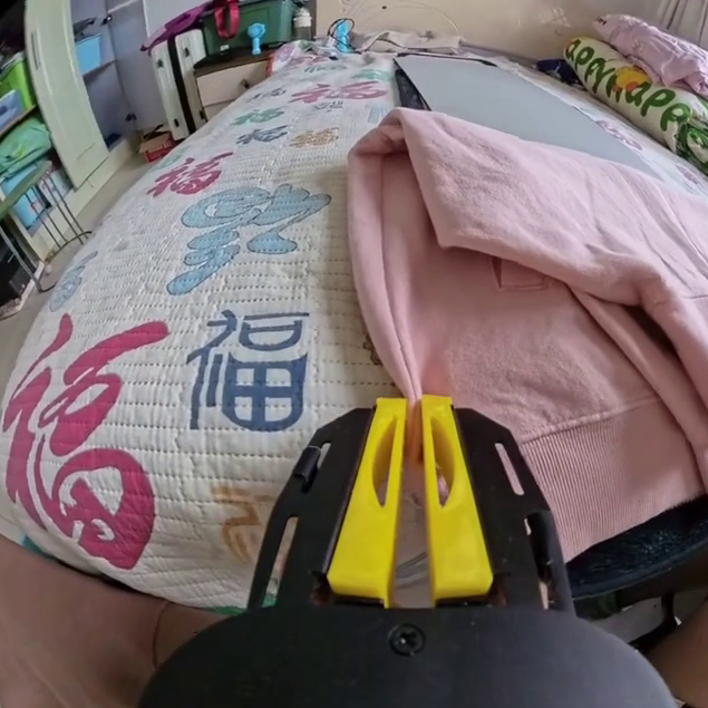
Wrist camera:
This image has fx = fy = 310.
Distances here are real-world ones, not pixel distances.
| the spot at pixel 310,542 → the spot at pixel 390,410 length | 5.8 centimetres. |
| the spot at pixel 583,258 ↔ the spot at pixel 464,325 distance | 10.5 centimetres. |
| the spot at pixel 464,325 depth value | 19.8 centimetres. |
